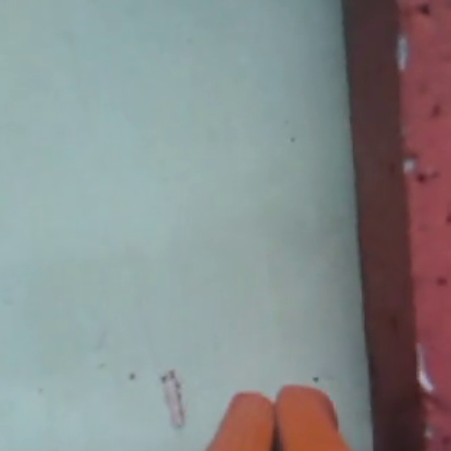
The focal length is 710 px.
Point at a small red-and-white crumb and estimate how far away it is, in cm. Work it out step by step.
Pixel: (170, 379)
Endpoints: (169, 371), (178, 427)
Size in pixels = √((178 - 169)² + (427 - 371)²) = 57 px
Actual size ≈ 1.2 cm
Depth = focal length × actual size / size in pixels = 710 × 1.2 / 57 = 14.9 cm
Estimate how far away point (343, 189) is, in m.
0.14
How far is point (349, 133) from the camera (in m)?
0.14
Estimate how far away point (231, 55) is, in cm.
13.7
